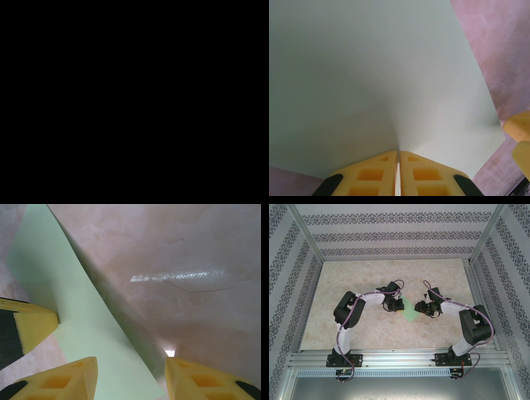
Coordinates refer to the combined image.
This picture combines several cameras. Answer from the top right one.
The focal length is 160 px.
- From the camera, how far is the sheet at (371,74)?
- 0.067 metres
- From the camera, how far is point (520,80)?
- 0.156 metres
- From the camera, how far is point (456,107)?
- 0.110 metres
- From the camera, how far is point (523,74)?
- 0.155 metres
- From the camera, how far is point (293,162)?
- 0.063 metres
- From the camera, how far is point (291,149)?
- 0.061 metres
